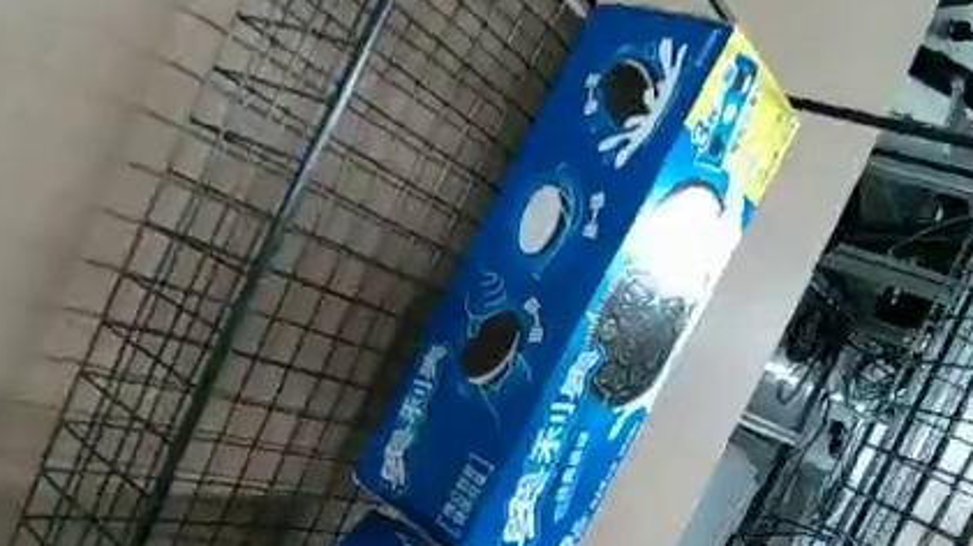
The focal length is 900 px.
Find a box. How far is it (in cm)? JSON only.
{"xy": [645, 163], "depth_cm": 25.9}
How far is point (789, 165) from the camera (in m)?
0.456
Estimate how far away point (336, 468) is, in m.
0.299
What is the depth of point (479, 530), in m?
0.263
